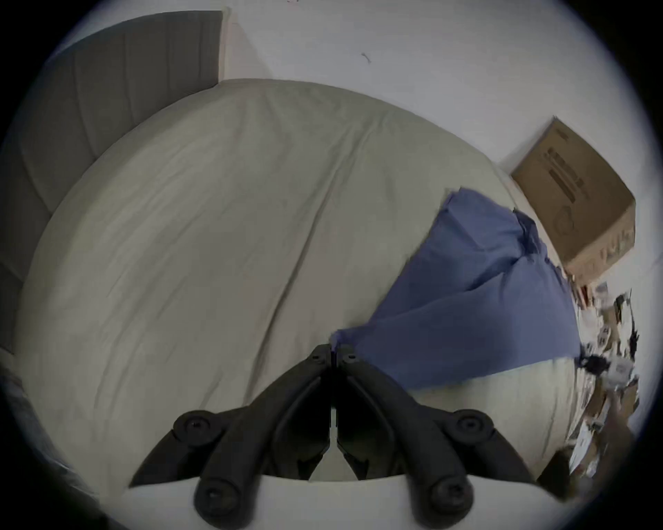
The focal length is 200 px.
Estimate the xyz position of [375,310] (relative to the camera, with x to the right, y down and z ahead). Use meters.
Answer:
(0.035, 0.035, 0.151)

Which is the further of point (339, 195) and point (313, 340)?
point (339, 195)

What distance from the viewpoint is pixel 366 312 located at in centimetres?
14.8

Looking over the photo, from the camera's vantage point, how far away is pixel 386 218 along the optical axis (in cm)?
20.5

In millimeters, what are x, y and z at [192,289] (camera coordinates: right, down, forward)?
(-107, 18, 126)

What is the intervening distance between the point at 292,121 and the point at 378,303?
0.343m

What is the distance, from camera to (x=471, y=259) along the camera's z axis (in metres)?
0.204

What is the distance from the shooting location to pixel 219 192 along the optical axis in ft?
0.577

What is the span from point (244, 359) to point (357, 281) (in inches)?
4.13

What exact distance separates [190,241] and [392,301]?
0.184 meters

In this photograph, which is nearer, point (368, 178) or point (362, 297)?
point (362, 297)

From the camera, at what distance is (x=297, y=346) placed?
126 millimetres

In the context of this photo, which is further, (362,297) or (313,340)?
(362,297)

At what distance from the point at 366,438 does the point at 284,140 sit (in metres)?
0.330

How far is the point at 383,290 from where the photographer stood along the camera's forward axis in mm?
161

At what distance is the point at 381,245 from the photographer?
18.4 centimetres

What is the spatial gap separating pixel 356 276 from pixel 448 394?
0.453 feet

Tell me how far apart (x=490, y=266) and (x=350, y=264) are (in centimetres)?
20.0

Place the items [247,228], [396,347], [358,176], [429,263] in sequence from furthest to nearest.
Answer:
[358,176], [429,263], [247,228], [396,347]

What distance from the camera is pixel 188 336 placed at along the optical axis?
0.361ft

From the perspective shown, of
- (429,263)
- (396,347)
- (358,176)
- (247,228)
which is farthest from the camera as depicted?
(358,176)

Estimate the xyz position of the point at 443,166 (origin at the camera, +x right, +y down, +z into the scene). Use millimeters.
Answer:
(237, -211, 340)

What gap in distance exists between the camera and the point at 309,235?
0.563ft
